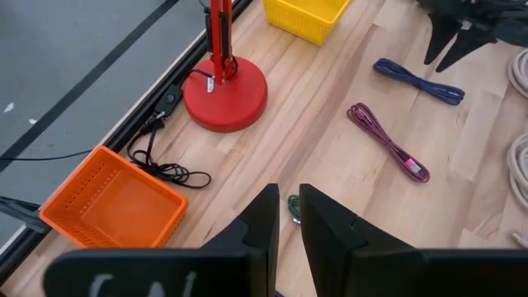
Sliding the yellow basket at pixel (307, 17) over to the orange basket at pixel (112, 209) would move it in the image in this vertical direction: down.
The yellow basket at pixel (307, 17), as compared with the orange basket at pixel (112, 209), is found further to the right in the image.
